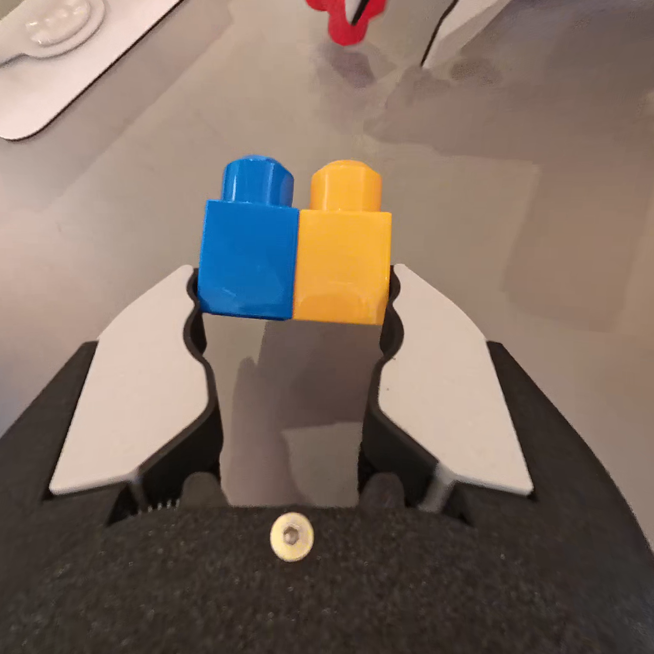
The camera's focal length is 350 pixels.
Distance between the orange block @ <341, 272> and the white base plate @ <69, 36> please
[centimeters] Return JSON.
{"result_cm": 36.0}
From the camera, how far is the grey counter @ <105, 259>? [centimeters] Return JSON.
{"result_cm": 20.8}
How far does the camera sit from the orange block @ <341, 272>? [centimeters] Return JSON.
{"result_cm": 11.5}
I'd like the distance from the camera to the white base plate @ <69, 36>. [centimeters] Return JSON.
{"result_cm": 26.2}
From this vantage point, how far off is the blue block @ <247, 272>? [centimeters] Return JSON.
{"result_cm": 11.1}
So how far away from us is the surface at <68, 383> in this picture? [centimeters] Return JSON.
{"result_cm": 7.4}
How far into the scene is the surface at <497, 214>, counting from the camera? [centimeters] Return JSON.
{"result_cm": 19.0}
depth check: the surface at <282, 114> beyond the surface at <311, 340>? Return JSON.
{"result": true}
